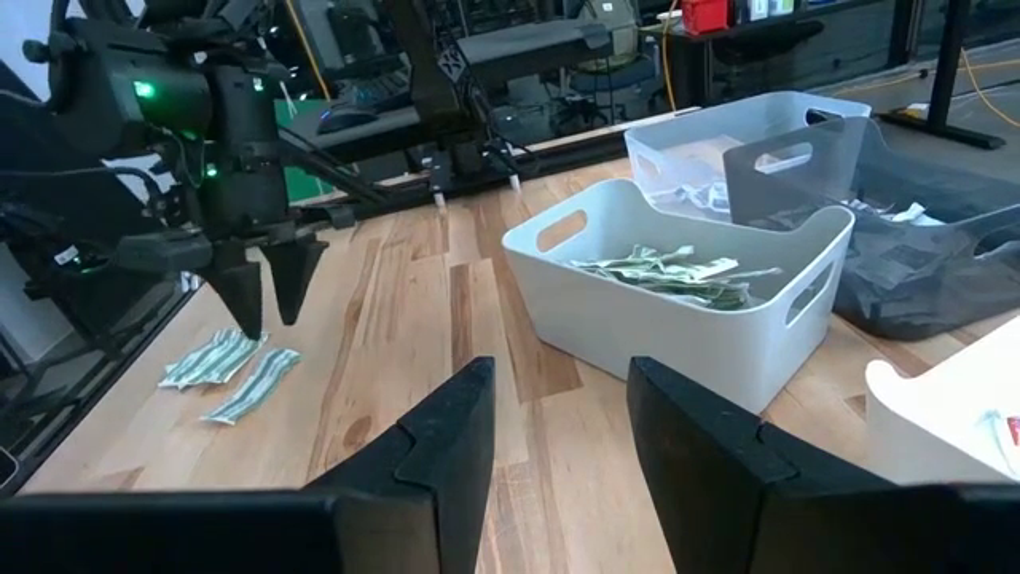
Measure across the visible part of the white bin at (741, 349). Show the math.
Real size ≈ 21.5 cm
Edge pixels: (502, 239), (828, 317)
Size in pixels = √((828 - 502)² + (317 - 239)²) = 335 px
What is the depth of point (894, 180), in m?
0.435
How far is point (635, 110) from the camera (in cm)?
335.4
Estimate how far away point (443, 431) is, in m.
0.072
